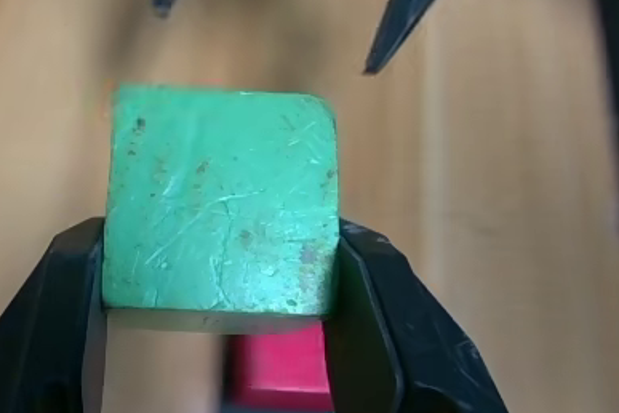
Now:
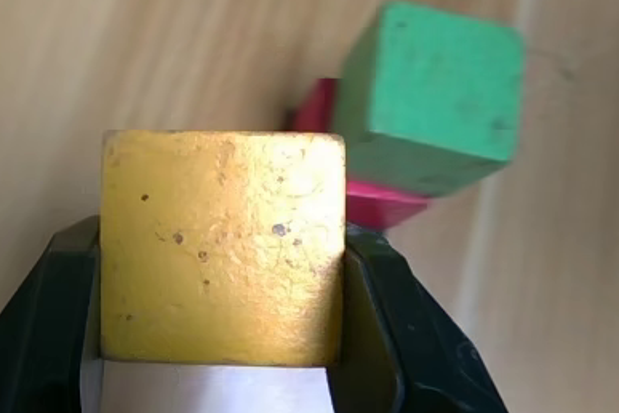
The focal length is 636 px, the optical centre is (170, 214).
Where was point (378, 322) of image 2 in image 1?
on the gripper
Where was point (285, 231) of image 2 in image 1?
moved
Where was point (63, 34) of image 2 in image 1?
out of view
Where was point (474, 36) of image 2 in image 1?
hidden
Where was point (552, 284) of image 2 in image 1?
out of view
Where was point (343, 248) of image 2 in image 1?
on the gripper
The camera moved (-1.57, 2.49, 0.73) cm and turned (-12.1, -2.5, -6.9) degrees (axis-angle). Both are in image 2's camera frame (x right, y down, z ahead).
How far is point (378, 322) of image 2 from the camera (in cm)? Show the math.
Match in image 1: it moves with the camera, so can't triangulate
Depth by eye ≈ 8.8 cm
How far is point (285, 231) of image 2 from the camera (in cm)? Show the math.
Match in image 1: it moved, so can't triangulate
Depth by eye ≈ 10.4 cm
